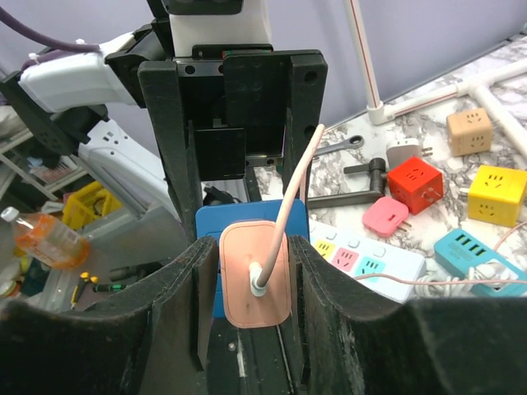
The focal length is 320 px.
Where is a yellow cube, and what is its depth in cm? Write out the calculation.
Location: (496, 192)
Opposite edges: (491, 222), (502, 168)
Apparent size = sqrt((502 - 491)**2 + (222 - 168)**2) = 55 px
Physical size ~ 7.7 cm
Distance from the camera = focal length * physical size / apparent size = 320 * 7.7 / 55 = 44.8 cm
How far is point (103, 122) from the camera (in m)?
0.480
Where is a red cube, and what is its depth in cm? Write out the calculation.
Location: (414, 181)
Opposite edges: (394, 198), (438, 170)
Apparent size = sqrt((438 - 394)**2 + (198 - 170)**2) = 52 px
Physical size ~ 7.9 cm
Distance from the camera = focal length * physical size / apparent size = 320 * 7.9 / 52 = 48.6 cm
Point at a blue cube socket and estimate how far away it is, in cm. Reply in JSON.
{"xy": [212, 218], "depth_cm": 16.9}
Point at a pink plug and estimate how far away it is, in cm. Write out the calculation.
Location: (384, 217)
Opposite edges: (365, 227), (406, 206)
Apparent size = sqrt((406 - 365)**2 + (227 - 206)**2) = 46 px
Physical size ~ 7.4 cm
Distance from the camera = focal length * physical size / apparent size = 320 * 7.4 / 46 = 51.5 cm
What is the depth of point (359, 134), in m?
0.711
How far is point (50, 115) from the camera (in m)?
0.425
